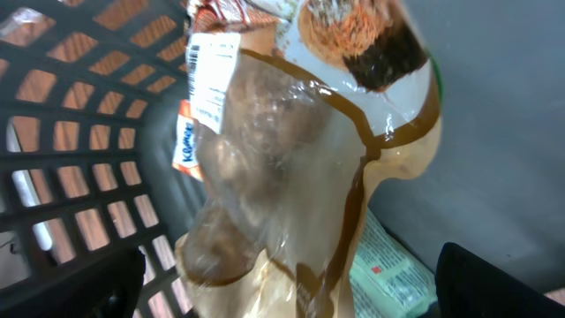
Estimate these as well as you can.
The lateral shift required before the jaws line up with the white barcode label seen at (213, 49) is 0.030 m to the left.
From the current fingertip position, the pale green packet seen at (393, 285) is reached by moving 0.071 m to the right, 0.080 m down and 0.057 m forward.
The remaining forward travel before the fingers are even with the white barcode label seen at (213, 49) is 0.062 m.
